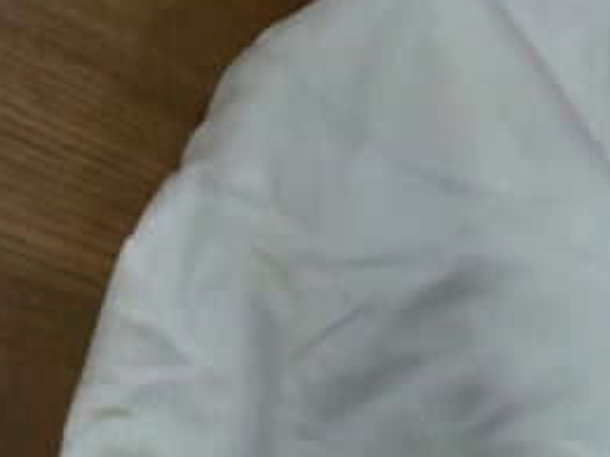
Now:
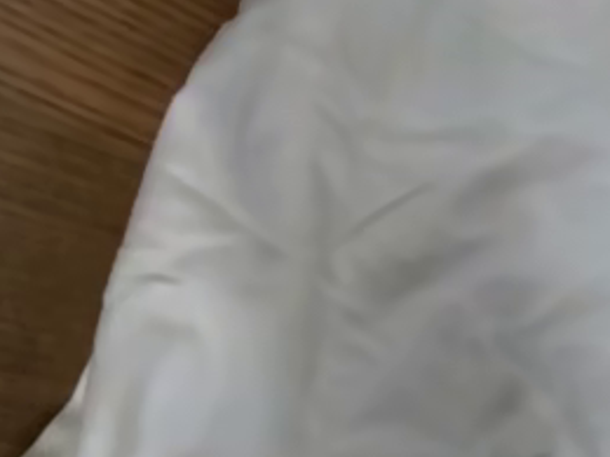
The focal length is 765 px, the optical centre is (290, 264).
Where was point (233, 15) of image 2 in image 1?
[176, 169]
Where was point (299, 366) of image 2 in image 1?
out of view
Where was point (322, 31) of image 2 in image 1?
[261, 174]
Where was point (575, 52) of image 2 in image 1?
[497, 177]
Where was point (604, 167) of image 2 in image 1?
[533, 277]
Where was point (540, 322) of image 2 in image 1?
[487, 422]
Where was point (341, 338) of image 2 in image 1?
[296, 449]
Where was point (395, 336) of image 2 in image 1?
[348, 444]
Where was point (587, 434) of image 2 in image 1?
out of view
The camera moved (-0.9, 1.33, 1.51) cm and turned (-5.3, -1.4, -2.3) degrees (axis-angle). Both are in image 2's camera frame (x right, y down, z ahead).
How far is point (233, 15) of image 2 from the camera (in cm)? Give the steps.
Match in image 1: (176, 169)
Lens distortion: small
Without the rotation = (176, 169) rotated by (5.3, 1.4, 2.3) degrees = (199, 92)
Parallax in y = 92 − 15 = 77 px
Pixels from centre = 92 − 264 = -172 px
Depth = (focal length × move down − pixels from centre × move ahead) ÷ parallax = (765 × 1.33 − (-172) × 1.51) ÷ 77 = (1017.45 − (-259.72)) ÷ 77 = 1277.17 ÷ 77 = 16.6 cm
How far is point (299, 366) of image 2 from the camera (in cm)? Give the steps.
Match in image 1: out of view, so can't triangulate
Depth ≈ 21.9 cm
